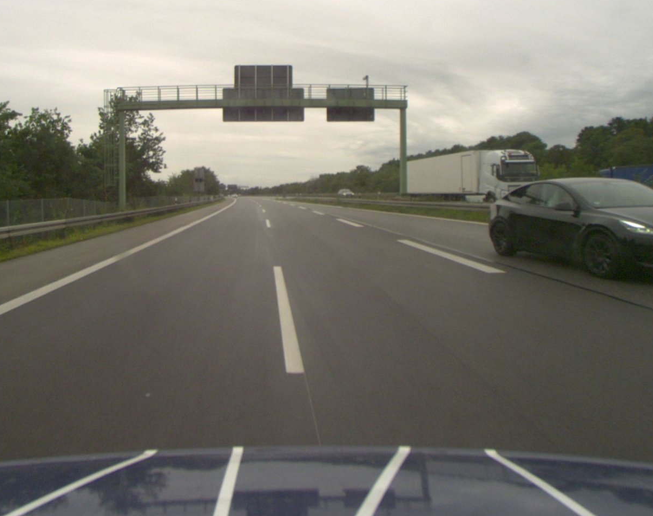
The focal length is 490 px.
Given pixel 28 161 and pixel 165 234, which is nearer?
pixel 165 234

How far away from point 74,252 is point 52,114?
26369mm

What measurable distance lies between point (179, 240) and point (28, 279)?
25.3 ft

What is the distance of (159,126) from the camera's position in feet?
144

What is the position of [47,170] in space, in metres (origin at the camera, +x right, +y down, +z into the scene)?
(-17.95, -5.52, 28.64)

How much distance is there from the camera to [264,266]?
1076 centimetres

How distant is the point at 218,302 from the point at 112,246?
978 cm

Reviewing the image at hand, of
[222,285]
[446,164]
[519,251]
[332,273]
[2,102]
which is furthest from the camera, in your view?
[446,164]

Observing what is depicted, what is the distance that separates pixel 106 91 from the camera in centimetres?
2935

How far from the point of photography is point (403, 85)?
3293cm

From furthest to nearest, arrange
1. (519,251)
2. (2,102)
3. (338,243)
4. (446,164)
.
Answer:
1. (446,164)
2. (2,102)
3. (338,243)
4. (519,251)

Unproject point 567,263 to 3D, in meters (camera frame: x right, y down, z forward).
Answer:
(4.69, 0.04, 11.01)

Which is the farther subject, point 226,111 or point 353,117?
point 353,117

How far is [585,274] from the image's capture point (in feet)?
32.4

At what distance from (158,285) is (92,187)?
25.7 meters

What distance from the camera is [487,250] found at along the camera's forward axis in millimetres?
13175

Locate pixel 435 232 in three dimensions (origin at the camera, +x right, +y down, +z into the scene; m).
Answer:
(3.54, -0.92, 17.80)

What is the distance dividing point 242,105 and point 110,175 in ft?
34.1

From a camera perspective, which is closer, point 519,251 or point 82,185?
point 519,251

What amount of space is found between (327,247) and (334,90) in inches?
832

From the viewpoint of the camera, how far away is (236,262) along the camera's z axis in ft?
37.4

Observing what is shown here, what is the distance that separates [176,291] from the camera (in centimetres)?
815

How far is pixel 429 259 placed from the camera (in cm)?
1170
